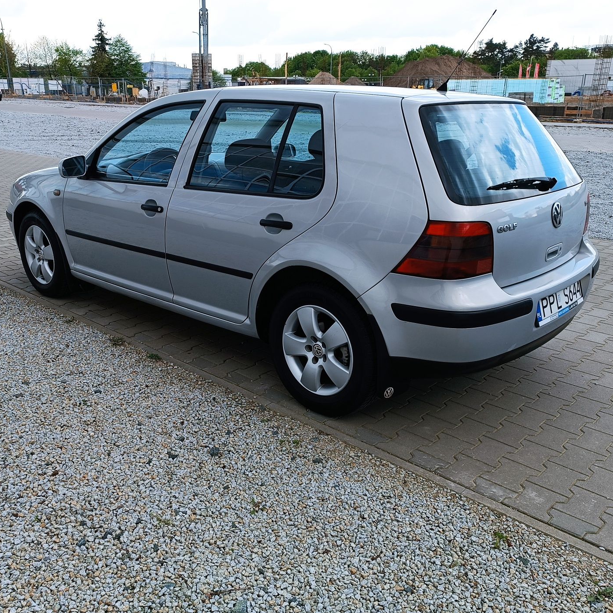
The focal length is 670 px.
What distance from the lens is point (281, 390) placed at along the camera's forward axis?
410 centimetres

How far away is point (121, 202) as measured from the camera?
453 centimetres

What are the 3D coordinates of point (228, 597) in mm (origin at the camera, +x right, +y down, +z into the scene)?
(-285, 1056, 2425)

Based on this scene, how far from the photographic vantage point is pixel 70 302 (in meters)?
5.60

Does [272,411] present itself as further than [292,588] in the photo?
Yes

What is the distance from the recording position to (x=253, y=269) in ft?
12.5

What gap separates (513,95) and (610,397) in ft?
138

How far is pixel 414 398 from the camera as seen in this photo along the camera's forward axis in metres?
4.06

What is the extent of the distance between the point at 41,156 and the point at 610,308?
1407 centimetres

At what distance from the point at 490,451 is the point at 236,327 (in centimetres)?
164

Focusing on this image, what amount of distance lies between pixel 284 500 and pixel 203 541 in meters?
0.44

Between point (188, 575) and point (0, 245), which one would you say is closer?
point (188, 575)

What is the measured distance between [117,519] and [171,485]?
12.7 inches

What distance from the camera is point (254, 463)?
3.30 m

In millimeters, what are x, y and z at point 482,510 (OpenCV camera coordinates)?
(779, 903, 2970)

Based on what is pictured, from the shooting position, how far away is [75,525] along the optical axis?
2.78 m

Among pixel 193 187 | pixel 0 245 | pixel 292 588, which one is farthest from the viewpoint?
pixel 0 245

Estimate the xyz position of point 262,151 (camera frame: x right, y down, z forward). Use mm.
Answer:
(-258, -899, 3856)

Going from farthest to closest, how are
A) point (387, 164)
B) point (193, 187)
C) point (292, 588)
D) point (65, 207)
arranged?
point (65, 207) → point (193, 187) → point (387, 164) → point (292, 588)

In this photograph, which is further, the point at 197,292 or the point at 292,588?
the point at 197,292

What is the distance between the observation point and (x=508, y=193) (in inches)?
130

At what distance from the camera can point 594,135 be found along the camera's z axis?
24.2 meters

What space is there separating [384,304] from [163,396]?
153 centimetres
